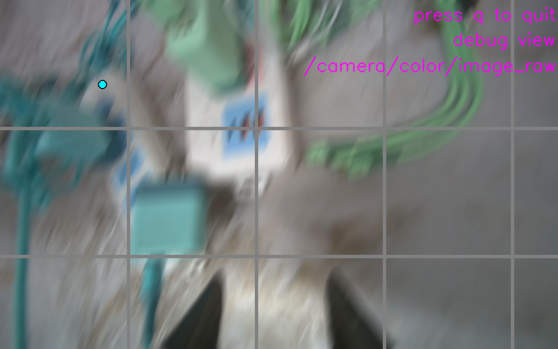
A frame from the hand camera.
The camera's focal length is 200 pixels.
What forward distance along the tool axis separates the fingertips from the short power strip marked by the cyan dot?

Still 0.142 metres.

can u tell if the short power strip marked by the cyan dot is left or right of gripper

Left, judging by the image.

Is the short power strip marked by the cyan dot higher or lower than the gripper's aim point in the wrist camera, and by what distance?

Around 0.075 metres up, I think.

